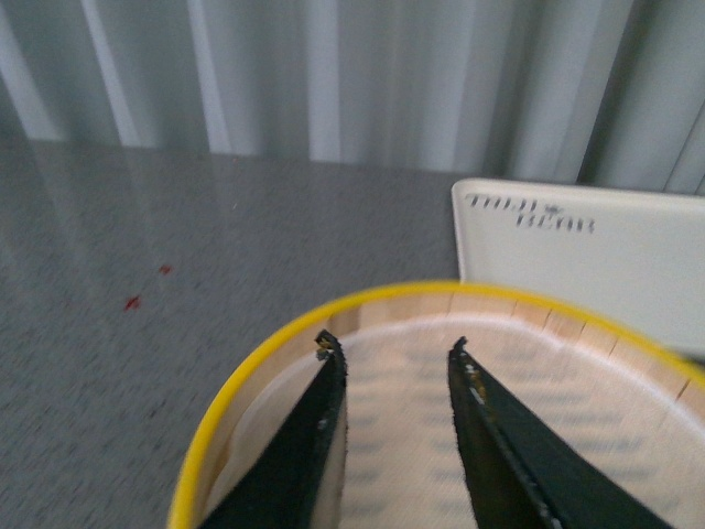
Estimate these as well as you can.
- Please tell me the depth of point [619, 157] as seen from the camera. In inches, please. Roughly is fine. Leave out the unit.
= 22
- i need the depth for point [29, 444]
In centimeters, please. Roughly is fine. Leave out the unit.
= 23
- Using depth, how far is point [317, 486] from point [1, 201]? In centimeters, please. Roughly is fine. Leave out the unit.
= 59
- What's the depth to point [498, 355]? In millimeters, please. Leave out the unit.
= 240
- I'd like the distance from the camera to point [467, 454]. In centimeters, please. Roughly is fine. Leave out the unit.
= 9
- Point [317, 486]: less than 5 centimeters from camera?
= no
